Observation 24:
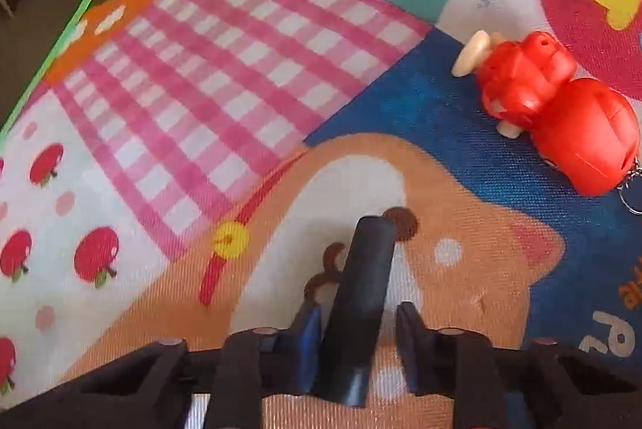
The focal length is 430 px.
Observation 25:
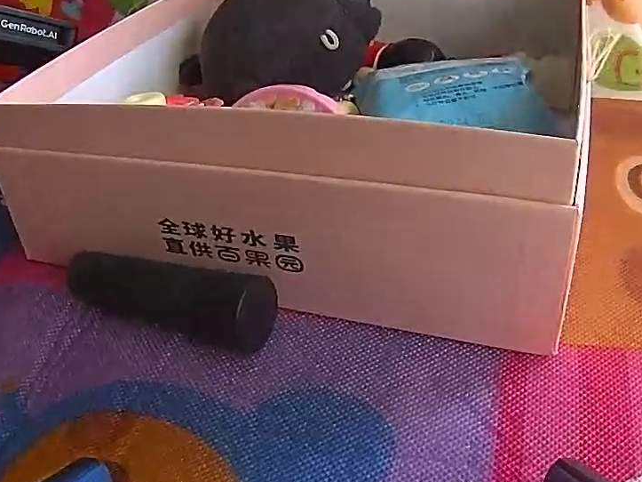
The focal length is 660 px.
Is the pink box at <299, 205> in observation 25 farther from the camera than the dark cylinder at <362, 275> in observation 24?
yes
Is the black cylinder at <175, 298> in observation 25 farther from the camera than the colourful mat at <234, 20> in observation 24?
no
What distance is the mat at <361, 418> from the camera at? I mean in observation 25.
17.7 centimeters
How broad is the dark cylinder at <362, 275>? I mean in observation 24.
1.7 centimeters
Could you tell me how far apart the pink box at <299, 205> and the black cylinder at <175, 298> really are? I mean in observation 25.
5.0 centimeters
